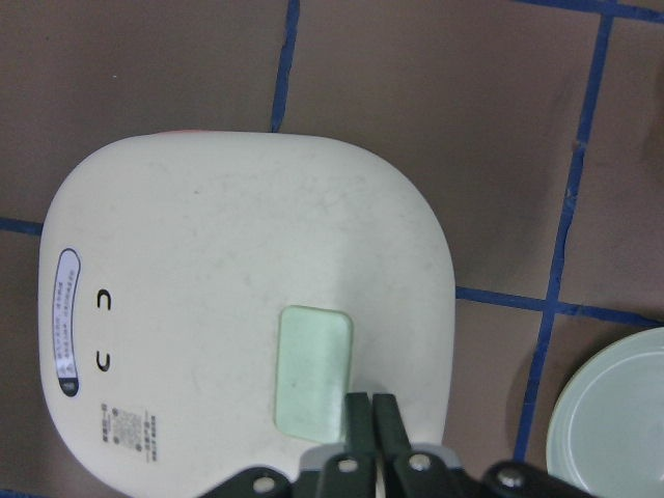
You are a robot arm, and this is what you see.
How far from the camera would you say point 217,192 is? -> About 8.2 in.
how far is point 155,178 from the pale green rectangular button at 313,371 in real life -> About 4.4 in.
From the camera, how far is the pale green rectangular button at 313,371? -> About 7.7 in.
